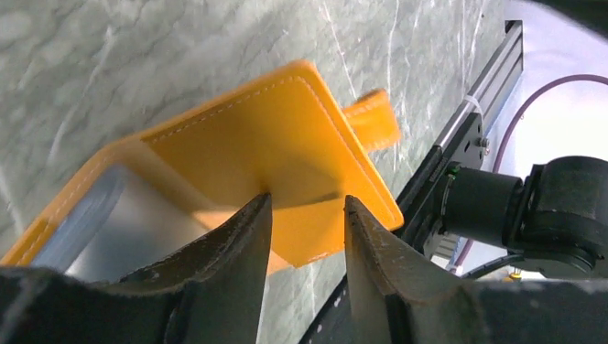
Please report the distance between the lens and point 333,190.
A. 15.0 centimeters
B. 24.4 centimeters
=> A
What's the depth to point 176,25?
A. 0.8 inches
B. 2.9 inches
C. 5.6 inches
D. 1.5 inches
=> C
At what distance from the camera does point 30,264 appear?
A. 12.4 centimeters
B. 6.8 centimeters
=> A
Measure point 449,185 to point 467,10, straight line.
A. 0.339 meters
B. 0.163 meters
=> B
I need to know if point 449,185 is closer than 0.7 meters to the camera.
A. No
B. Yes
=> B
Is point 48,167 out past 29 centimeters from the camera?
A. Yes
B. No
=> B
